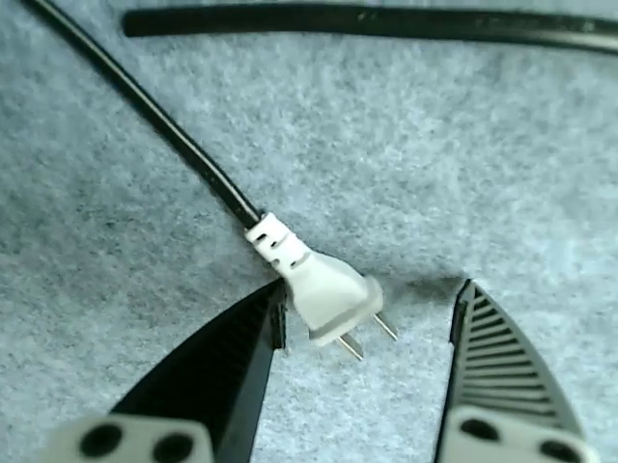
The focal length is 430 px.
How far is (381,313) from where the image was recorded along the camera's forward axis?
133mm

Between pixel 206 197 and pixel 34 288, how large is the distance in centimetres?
7.6

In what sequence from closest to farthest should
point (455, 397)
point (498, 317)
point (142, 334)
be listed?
point (455, 397) < point (498, 317) < point (142, 334)

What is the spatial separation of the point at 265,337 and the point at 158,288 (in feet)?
0.156

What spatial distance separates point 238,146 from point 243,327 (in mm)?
44

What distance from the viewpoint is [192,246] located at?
12.5 cm

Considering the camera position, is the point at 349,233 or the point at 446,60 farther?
the point at 349,233

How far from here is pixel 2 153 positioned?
0.112m

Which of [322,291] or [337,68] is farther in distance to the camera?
[322,291]

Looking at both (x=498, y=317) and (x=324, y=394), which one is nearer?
(x=498, y=317)

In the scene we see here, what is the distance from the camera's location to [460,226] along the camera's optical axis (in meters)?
0.111

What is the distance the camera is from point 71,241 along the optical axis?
0.424 feet

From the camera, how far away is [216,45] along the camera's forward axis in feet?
0.294

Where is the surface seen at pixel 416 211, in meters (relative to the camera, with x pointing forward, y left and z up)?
(0.109, -0.027, 0.005)

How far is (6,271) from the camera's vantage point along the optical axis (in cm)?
14.1

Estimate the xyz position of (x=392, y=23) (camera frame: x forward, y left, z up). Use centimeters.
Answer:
(8.2, -1.6, 3.9)

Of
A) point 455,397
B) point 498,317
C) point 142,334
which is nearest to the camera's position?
point 455,397

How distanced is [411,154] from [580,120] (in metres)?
0.035

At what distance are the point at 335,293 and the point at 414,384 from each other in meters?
0.057

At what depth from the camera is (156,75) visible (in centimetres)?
9.5

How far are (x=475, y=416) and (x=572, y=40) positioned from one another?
0.230ft

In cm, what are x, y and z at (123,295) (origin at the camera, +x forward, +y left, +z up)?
(14.2, 6.0, -2.0)

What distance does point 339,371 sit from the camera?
0.153 metres
